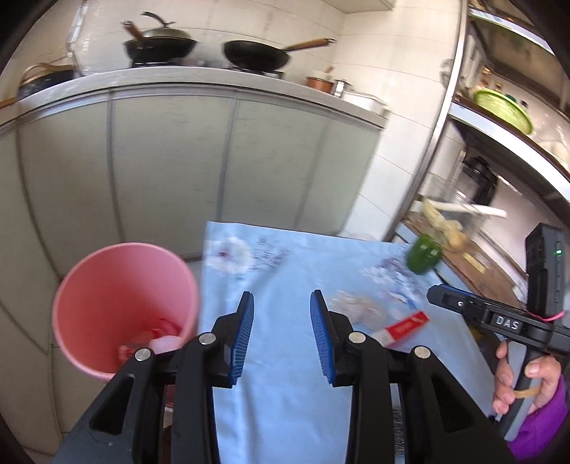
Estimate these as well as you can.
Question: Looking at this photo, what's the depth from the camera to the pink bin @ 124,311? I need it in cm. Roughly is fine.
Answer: 32 cm

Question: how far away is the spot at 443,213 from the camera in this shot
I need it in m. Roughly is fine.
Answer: 0.54 m

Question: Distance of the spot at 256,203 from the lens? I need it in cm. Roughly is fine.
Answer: 89 cm

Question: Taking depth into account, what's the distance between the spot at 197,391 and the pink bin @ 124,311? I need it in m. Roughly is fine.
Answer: 0.40 m

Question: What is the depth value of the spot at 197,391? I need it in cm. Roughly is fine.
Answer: 5 cm

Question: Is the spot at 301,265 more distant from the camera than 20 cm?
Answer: yes

